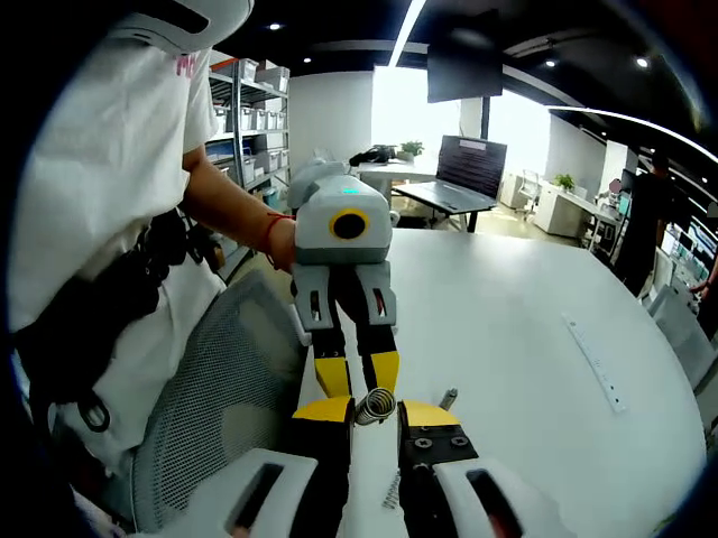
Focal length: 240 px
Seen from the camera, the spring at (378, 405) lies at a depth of 134 millimeters.
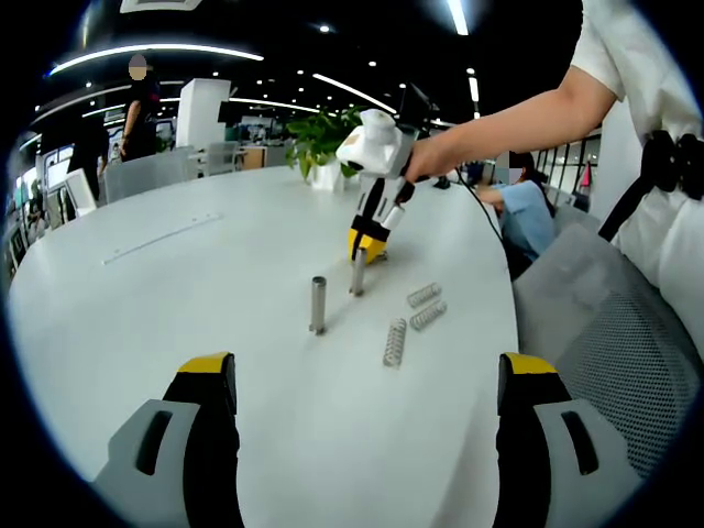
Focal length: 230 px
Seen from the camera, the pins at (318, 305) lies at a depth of 195 millimeters.
